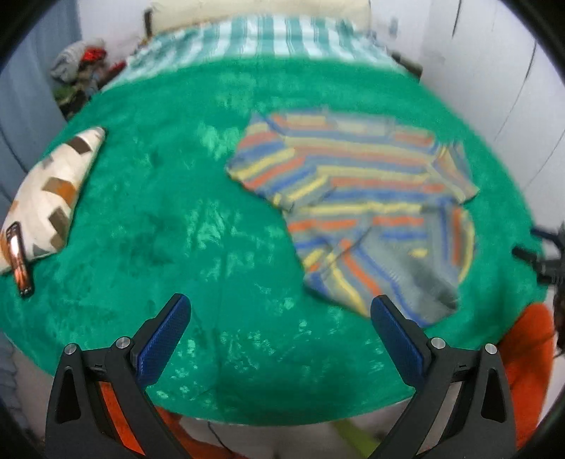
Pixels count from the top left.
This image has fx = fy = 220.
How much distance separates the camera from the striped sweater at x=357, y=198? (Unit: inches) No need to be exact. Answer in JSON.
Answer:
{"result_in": 13}
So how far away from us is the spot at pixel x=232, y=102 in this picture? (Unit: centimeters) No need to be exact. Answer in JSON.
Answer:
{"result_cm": 47}
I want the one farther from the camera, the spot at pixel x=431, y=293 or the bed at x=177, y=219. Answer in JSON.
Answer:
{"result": "bed at x=177, y=219"}
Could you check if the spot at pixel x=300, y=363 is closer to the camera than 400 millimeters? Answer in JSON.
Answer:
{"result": true}
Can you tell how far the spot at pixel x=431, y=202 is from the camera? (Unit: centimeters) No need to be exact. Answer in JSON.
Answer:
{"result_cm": 32}
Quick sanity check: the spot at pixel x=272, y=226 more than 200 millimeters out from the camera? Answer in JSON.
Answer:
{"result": true}
